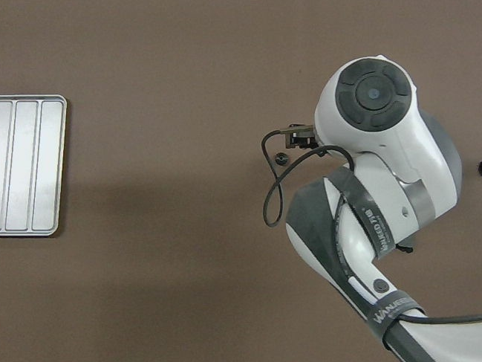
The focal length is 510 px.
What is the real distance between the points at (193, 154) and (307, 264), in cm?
27.3
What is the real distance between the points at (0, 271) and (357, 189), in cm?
68.0
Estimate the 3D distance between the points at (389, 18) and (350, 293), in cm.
61.4
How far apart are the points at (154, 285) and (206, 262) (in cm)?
9.4
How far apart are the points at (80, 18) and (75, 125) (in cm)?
19.7
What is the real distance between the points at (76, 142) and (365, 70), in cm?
61.1
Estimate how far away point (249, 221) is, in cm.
86.6
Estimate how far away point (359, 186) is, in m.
0.48
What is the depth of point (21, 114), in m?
0.89
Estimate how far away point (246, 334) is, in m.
0.85
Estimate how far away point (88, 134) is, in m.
0.88
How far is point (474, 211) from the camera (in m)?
0.88
